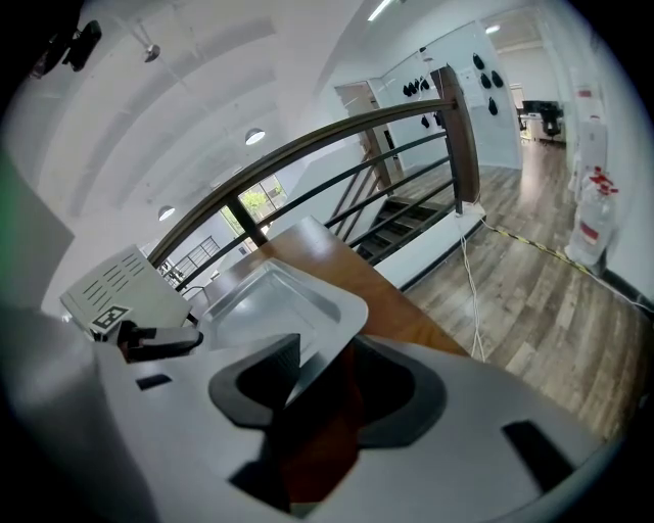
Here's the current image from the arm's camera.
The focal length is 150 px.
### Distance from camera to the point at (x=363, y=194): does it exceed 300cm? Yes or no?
No.

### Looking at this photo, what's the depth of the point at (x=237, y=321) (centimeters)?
Approx. 20.3cm.

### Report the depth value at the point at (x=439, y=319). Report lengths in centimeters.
Approx. 68.5cm.

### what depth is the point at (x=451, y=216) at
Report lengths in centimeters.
Approx. 107.4cm.

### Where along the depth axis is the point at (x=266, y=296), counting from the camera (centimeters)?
Approx. 21.8cm.

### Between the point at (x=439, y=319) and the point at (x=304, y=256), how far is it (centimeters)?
Approx. 82.6cm.

